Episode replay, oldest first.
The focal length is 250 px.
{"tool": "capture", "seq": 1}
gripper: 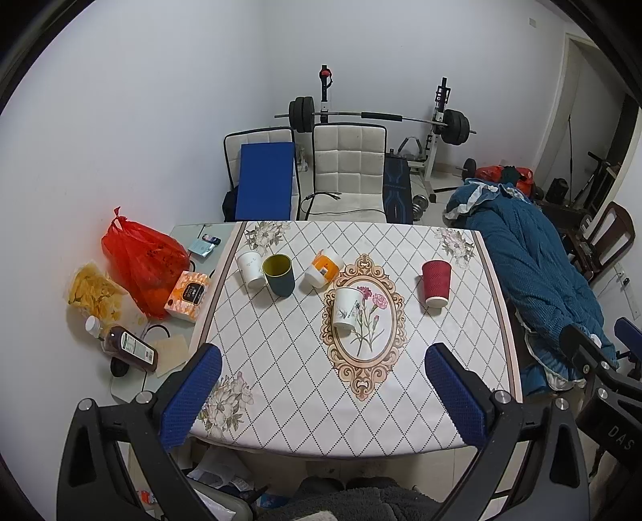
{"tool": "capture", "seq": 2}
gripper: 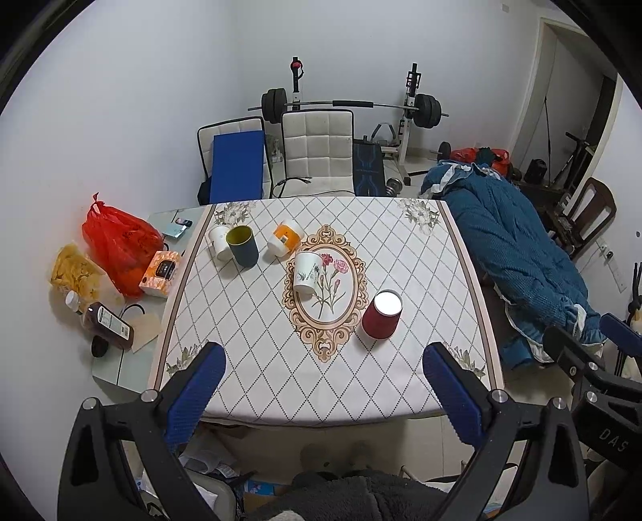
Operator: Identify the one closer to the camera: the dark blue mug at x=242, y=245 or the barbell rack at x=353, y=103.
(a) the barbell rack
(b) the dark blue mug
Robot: b
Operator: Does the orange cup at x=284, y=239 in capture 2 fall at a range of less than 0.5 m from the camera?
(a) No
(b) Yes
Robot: a
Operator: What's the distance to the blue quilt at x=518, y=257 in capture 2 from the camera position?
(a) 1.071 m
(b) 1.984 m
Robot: a
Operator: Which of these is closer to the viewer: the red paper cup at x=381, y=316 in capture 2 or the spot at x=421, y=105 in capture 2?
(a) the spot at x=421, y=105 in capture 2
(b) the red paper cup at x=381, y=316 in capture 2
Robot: b
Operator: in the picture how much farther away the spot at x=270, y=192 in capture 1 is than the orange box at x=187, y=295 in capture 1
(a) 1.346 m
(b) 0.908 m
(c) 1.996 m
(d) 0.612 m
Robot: d
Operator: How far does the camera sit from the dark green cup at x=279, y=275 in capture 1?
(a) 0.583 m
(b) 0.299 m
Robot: a
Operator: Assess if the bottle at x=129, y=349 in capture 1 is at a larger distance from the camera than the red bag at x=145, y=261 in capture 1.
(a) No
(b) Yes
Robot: a
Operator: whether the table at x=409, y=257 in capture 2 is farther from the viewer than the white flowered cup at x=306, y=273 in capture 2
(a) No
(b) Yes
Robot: b
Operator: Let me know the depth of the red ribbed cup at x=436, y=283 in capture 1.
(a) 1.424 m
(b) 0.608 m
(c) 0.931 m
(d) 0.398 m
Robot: b
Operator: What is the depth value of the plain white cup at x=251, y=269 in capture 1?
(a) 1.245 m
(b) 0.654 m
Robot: b
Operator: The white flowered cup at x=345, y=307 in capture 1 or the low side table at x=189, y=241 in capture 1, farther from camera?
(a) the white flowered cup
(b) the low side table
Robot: b
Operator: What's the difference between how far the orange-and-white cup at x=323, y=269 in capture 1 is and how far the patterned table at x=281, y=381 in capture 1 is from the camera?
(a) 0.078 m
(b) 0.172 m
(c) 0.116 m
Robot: c
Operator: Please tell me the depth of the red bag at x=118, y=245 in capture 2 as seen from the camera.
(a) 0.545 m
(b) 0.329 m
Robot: a
